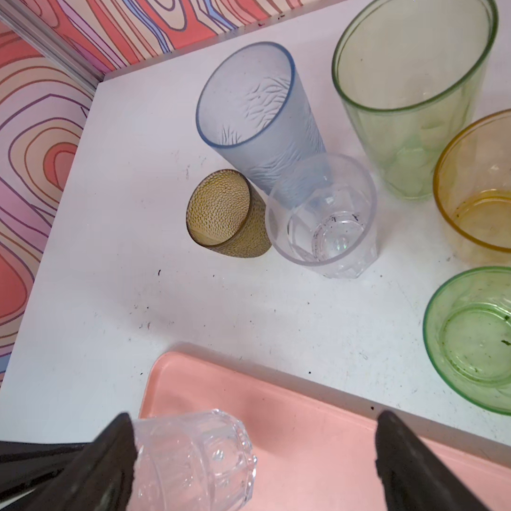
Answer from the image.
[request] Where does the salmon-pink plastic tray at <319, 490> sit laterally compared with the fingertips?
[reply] 6.0 cm to the right.
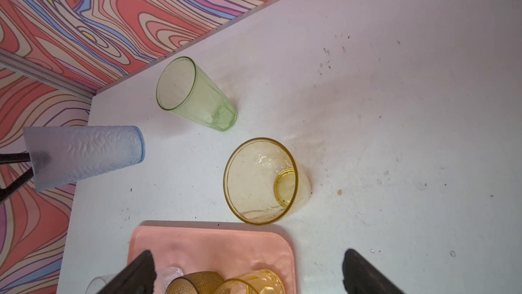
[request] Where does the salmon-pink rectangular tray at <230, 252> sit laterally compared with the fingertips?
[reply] 2.3 cm to the left.
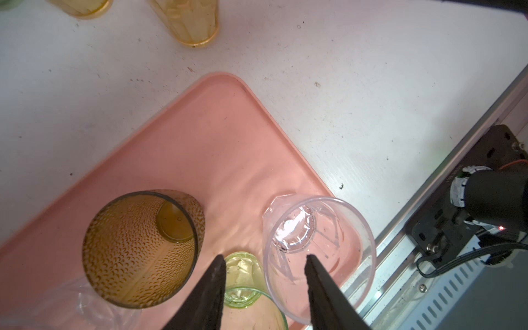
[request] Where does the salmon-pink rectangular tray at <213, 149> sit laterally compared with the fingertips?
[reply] 5.7 cm to the left.
